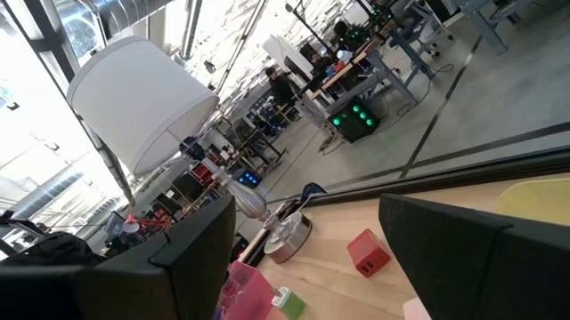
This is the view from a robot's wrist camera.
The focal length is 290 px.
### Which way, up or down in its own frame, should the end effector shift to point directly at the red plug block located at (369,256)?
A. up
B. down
B. down

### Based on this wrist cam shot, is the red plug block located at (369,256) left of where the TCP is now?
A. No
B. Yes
A. No

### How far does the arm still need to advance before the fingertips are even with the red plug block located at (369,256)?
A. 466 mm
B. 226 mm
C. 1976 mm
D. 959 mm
B. 226 mm

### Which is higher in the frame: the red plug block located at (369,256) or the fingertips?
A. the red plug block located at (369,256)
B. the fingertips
B. the fingertips

